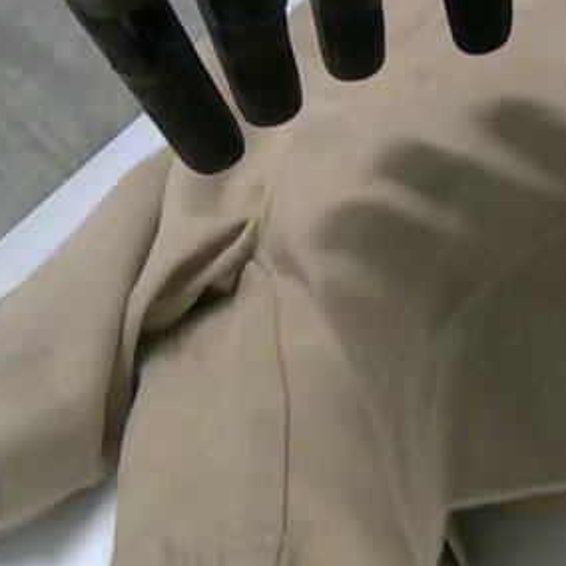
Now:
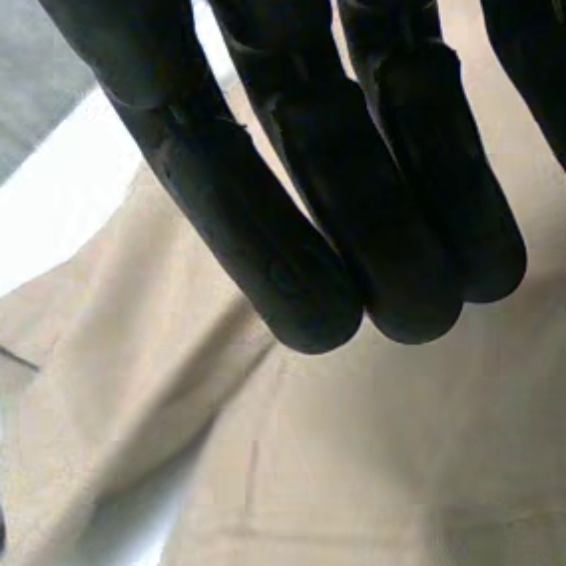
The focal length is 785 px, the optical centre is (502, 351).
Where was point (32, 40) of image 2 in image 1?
[82, 62]
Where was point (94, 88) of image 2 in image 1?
[140, 115]
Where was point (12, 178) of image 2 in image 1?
[46, 201]
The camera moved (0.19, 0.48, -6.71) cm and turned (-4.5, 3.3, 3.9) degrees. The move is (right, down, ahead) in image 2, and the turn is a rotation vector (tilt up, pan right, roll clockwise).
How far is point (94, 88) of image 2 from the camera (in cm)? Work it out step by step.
Match in image 1: (140, 115)
Lens distortion: small
With the camera's turn undone = (140, 115) rotated by (4.5, -3.3, -3.9) degrees = (55, 66)
Disparity in x = 55 - 94 = -39 px
Pixels from centre = 55 - 502 = -447 px
Depth = (focal length * move right - pixels from centre * move ahead) / disparity = (785 * 0.19 - (-447) * (-6.71)) / (-39) = (149.15 - 2999.37) / (-39) = -2850.22 / (-39) = 73.1 cm
